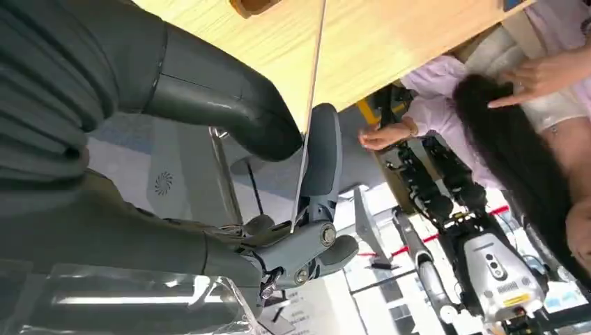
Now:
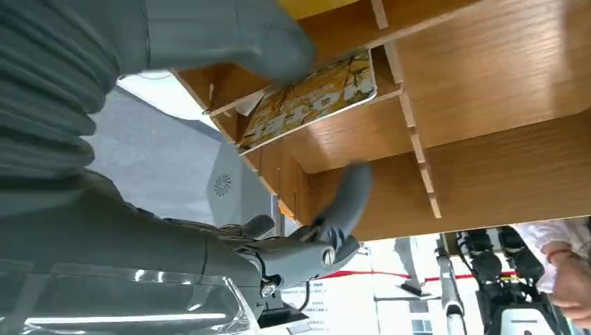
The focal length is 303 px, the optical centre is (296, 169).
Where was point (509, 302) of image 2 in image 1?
[467, 234]
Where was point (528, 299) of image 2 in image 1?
[481, 229]
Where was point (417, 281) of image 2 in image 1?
[384, 257]
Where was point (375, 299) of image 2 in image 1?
[351, 292]
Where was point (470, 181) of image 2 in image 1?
out of view
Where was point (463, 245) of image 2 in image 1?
[416, 197]
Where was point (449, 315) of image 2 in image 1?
[421, 265]
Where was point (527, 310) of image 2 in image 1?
[484, 236]
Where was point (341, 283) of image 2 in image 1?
[316, 287]
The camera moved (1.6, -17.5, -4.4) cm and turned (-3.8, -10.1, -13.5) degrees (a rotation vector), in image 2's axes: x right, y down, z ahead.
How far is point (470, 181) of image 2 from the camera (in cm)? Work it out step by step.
In image 1: out of view, so can't triangulate
Depth by eye ~ 20.2 cm
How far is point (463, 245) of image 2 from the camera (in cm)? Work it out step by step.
In image 1: (416, 197)
Lens distortion: small
Corrected for the turn = (416, 197) rotated by (3.8, 10.1, 13.5) degrees = (473, 215)
Disparity in y = 215 - 245 = -30 px
Pixels from centre = 215 - 169 = 46 px
Depth = (focal length * move down - pixels from centre * move ahead) / disparity = (303 * (-17.5) - 46 * (-4.4)) / (-30) = (-5302.5 - (-202.4)) / (-30) = -5100.1 / (-30) = 170.0 cm
